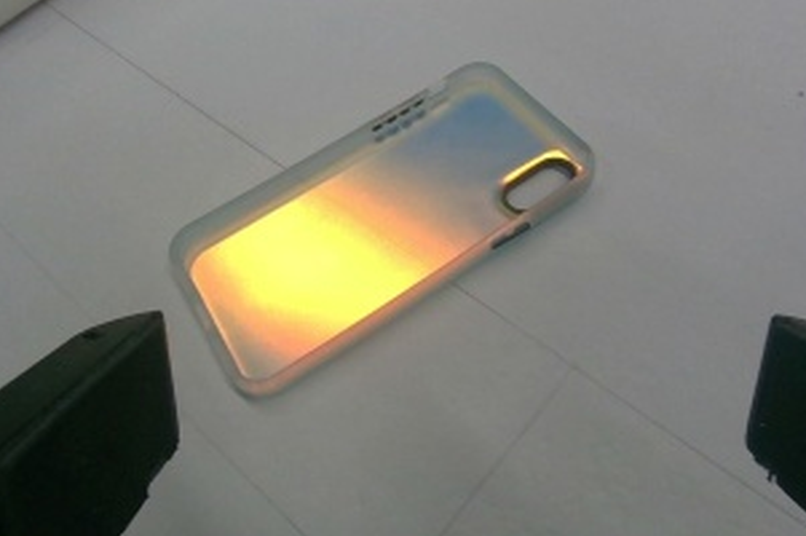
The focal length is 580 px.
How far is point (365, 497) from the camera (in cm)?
17.6
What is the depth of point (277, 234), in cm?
22.0
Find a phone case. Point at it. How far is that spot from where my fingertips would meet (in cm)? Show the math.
Where the fingertips would meet: at (452, 336), depth: about 11.2 cm
Phone case: at (314, 255), depth: about 21.4 cm
Forward = object depth - fingertip depth = 21.4 - 11.2 = 10.2 cm
Right of the fingertips: about -4.2 cm
Down from the fingertips: about -2.3 cm
Total distance = sqrt(forward^2 + right^2 + down^2) = sqrt(10.2^2 + (-4.2)^2 + (-2.3)^2) = 11.3 cm
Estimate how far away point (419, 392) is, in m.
0.187
